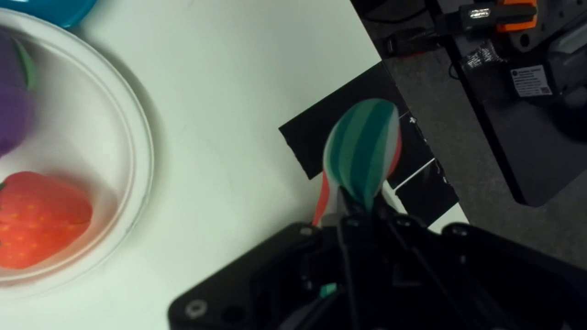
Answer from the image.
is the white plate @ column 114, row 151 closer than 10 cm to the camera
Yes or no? No.
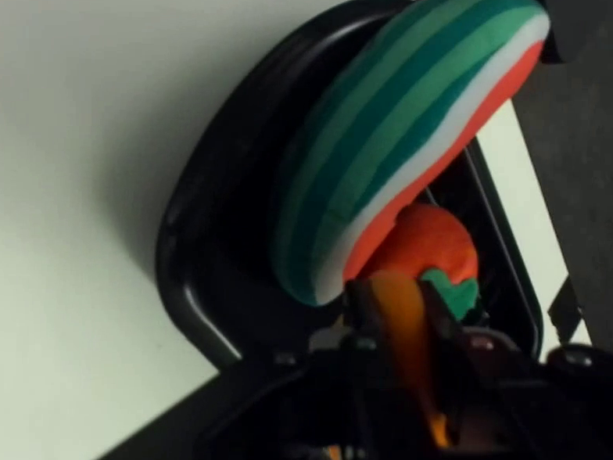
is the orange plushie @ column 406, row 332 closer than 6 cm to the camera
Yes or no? No.
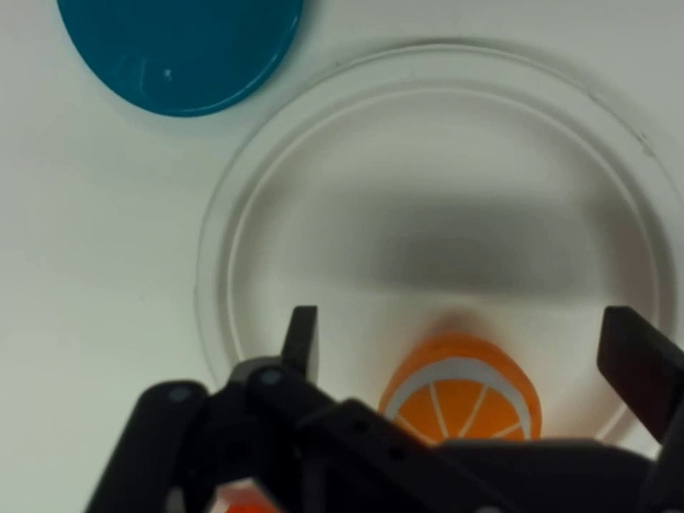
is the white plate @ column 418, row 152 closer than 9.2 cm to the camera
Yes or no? No.
